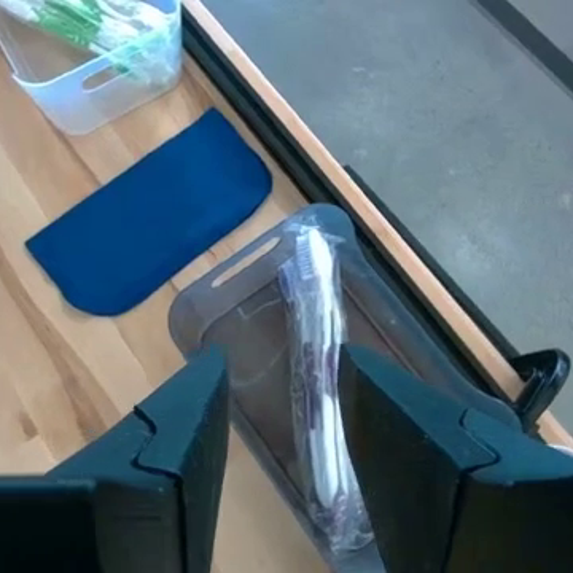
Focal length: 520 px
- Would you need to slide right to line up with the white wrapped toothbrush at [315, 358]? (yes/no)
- Yes.
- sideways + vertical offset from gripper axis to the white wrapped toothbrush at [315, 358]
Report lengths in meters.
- 0.034 m to the right, 0.108 m down.
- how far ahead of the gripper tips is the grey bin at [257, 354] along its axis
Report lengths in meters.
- 0.251 m.
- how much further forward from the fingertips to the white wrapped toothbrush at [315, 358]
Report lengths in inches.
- 7.9 in.
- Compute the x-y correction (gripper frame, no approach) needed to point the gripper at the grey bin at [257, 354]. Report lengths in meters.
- 0.002 m to the left, 0.132 m down.
